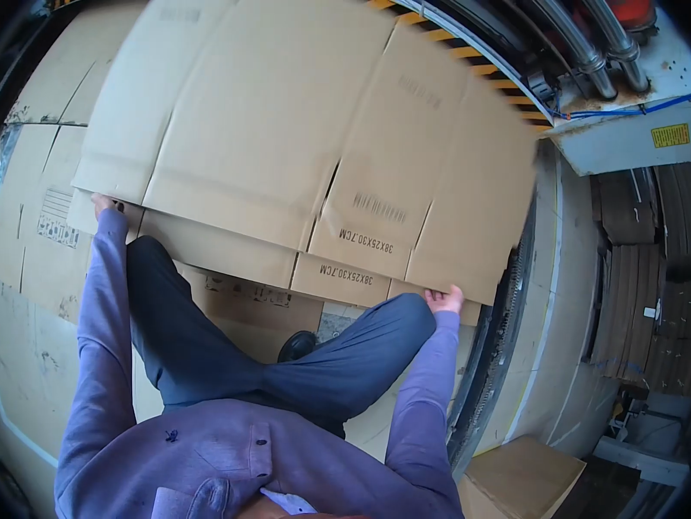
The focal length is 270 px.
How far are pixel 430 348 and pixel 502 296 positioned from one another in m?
0.668

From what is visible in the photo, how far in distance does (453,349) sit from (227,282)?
577 mm

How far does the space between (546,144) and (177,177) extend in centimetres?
194.8

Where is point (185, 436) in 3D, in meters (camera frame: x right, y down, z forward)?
(-0.165, 0.182, 0.190)

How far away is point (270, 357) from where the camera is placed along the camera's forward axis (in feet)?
2.306

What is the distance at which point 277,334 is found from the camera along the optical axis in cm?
71.5

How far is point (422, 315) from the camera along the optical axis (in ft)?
1.715

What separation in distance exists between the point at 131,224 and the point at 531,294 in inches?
64.77

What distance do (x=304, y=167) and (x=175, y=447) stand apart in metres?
0.513

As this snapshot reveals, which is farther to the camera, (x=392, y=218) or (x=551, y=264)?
(x=551, y=264)

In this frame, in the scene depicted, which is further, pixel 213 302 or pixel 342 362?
pixel 213 302

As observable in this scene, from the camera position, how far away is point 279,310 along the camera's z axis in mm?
720

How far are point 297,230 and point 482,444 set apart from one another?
1552 millimetres

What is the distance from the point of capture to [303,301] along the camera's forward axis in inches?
29.17

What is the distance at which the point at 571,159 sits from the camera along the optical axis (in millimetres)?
886

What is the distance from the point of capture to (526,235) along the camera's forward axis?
916 mm

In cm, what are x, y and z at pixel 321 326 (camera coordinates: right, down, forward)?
(-7.1, 20.0, 77.1)

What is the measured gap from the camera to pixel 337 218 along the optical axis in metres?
0.555

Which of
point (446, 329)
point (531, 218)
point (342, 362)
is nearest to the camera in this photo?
point (342, 362)

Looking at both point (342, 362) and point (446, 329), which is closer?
point (342, 362)

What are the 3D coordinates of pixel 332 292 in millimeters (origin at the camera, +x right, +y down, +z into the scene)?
(-31, 77, 617)

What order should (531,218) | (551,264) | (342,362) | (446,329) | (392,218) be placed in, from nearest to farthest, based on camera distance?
(342,362)
(446,329)
(392,218)
(531,218)
(551,264)

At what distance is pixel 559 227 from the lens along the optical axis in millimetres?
1300
